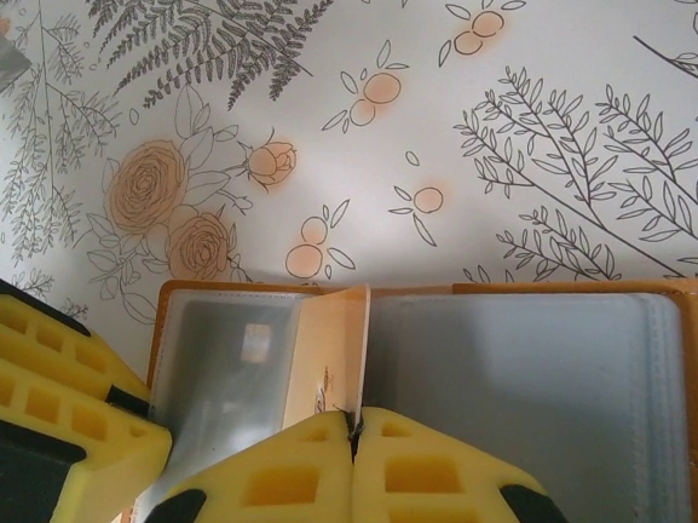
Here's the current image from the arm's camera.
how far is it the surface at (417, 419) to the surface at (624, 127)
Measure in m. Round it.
The distance is about 0.09 meters.
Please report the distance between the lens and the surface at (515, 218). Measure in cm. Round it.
Roughly 13 centimeters.
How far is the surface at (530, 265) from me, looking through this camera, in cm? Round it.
I'd estimate 12 centimeters.
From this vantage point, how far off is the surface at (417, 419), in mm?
The camera is 115 millimeters from the surface at (417, 419).
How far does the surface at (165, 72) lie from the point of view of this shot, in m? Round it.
Estimated at 0.20 meters.
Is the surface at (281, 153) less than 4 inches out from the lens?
Nope.
